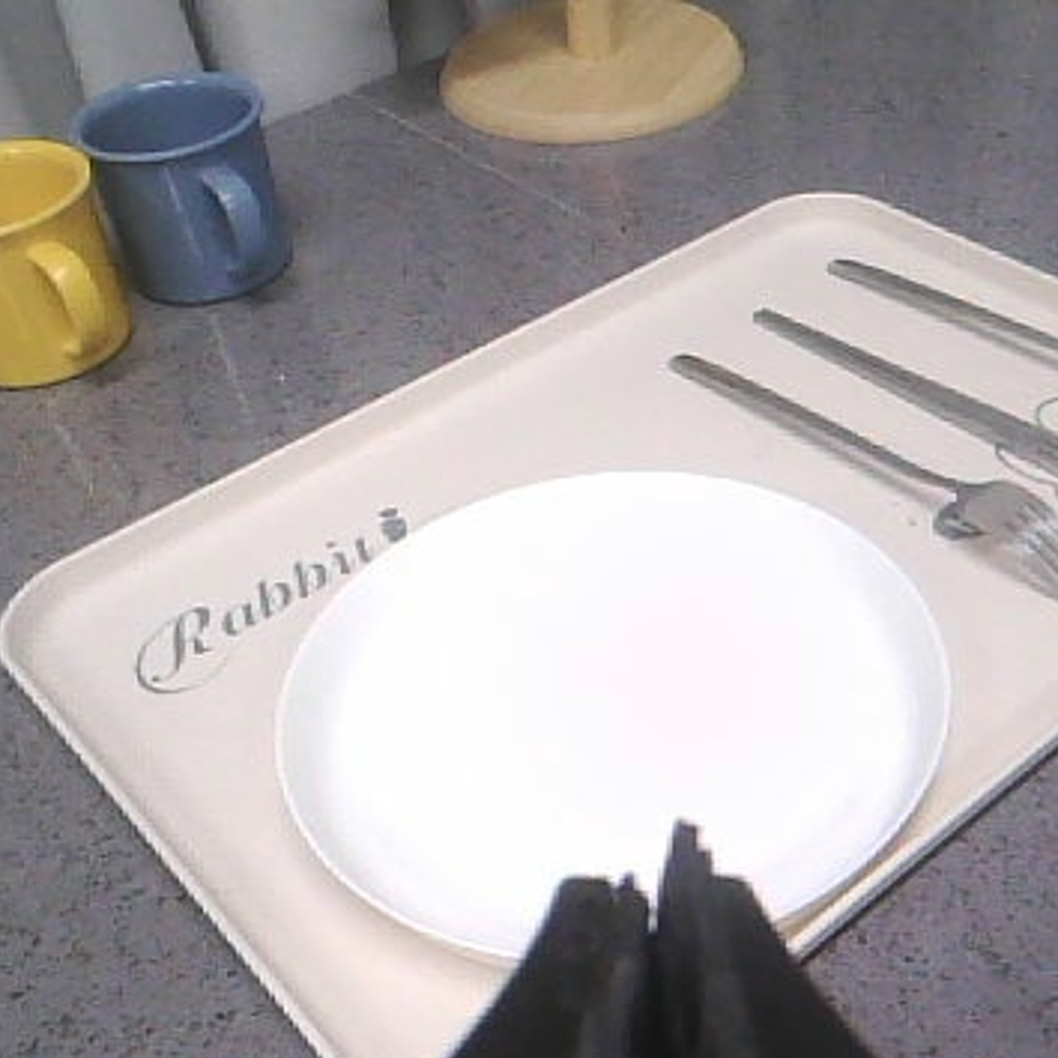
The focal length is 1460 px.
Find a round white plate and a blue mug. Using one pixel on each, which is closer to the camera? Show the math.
Round white plate: at (587, 664), depth ≈ 42.7 cm
Blue mug: at (174, 141), depth ≈ 59.9 cm
Comparison: 42.7 < 59.9
Closer: round white plate
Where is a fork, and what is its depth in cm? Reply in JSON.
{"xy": [999, 515], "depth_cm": 46.8}
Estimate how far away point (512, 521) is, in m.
0.459
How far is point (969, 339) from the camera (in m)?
0.543
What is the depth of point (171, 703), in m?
0.433
